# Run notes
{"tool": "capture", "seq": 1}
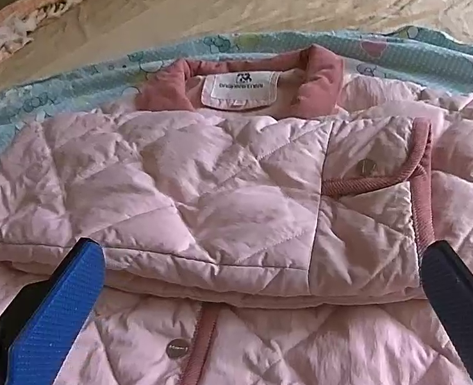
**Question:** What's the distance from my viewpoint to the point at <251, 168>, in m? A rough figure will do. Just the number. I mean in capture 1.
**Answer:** 0.29

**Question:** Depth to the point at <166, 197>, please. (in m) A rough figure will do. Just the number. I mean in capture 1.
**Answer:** 0.29

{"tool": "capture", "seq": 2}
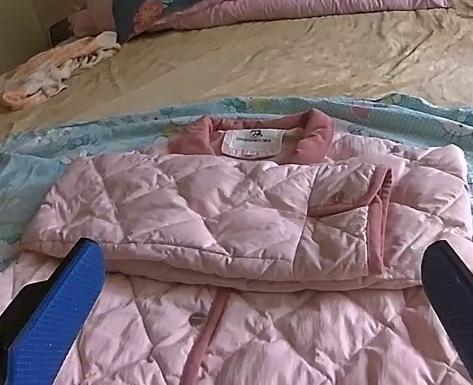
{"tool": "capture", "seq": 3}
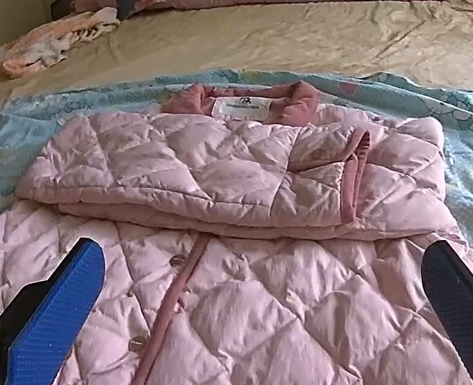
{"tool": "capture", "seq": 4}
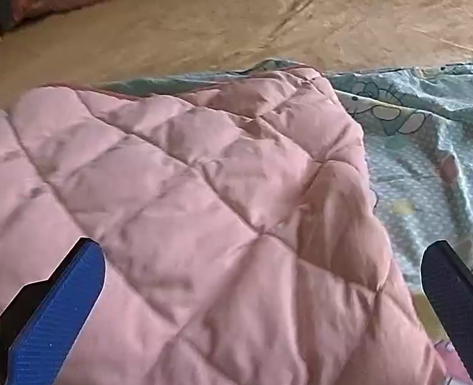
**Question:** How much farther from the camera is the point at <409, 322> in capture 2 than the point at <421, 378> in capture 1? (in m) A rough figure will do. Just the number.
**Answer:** 0.10

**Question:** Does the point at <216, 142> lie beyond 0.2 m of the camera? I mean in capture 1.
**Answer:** yes

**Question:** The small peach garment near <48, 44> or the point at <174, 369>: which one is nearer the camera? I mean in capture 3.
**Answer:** point at <174, 369>

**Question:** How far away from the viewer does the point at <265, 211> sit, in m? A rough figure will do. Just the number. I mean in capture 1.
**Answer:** 0.26

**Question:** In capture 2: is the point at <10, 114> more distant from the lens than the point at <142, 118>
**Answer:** yes

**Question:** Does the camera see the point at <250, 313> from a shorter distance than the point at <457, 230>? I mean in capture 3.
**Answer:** yes

